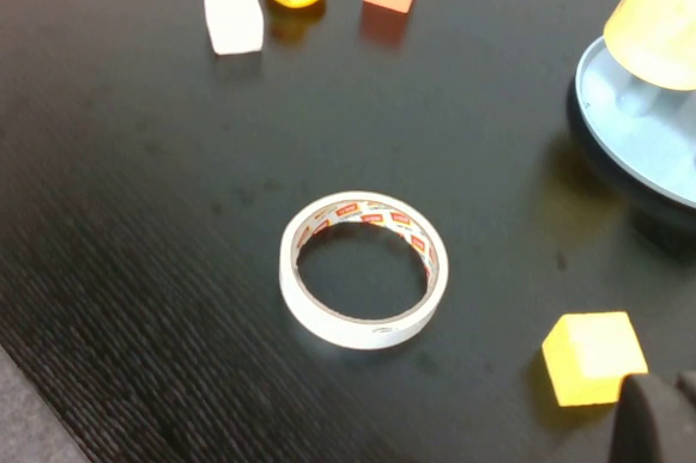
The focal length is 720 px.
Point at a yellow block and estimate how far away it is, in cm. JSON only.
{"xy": [592, 355], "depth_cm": 34.3}
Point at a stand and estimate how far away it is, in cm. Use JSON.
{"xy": [641, 139], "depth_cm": 47.6}
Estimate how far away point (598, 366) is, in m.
0.341
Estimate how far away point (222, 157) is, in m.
0.415
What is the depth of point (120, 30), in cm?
45.9
